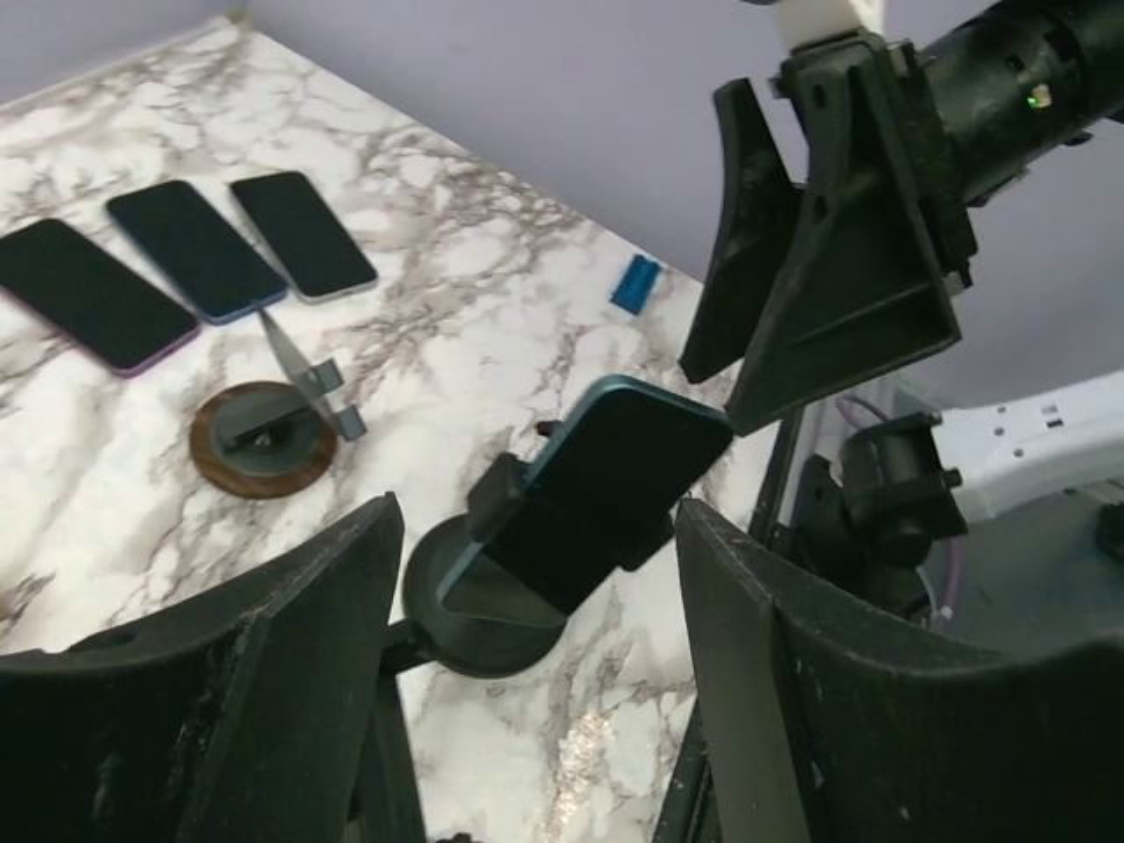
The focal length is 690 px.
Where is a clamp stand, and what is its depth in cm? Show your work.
Pixel: (264, 438)
Opposite edges: (229, 390), (329, 464)
Size in the image = sqrt((329 - 229)^2 + (464 - 390)^2) = 124 px
Real size ≈ 8.9 cm
Depth = focal length * real size / size in the image = 690 * 8.9 / 124 = 49.5 cm
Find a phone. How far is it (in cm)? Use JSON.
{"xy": [57, 273], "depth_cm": 48.5}
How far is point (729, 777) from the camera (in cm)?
10.1
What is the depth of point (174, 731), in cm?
6.3
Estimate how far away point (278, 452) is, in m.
0.459
